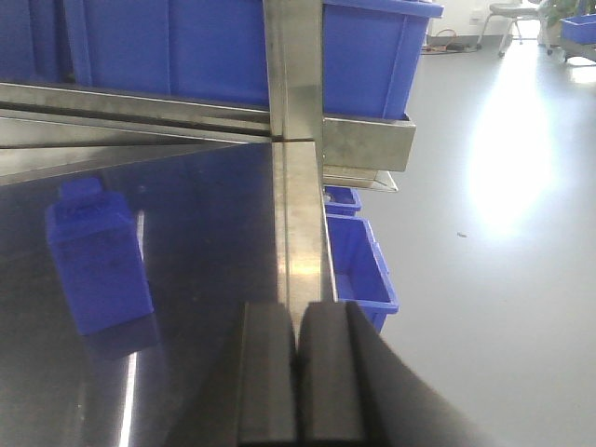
Query: What depth does the camera see the spot at pixel (136, 410) at? I need it in inches. Leave out the unit.
Result: 9.0
Query: how much further is the spot at pixel (132, 367) than the spot at pixel (281, 423) from the cam
I need it in inches. Leave out the unit.
Result: 7.1
Query: How far into the scene is the spot at pixel (407, 399), counting from the camera? I need it in inches. Leave out the unit.
Result: 3.0
Query: What is the direct line distance between the spot at pixel (32, 236) and the spot at pixel (249, 106)? I need it in inches. Leave out the unit.
Result: 11.7
Query: Can you tell if the spot at pixel (249, 106) is closer to the camera than the spot at pixel (32, 236)?
Result: no
Query: Work out how far the spot at pixel (226, 87) is from the camera's viewpoint. I need it in inches. Leave out the unit.
Result: 23.2
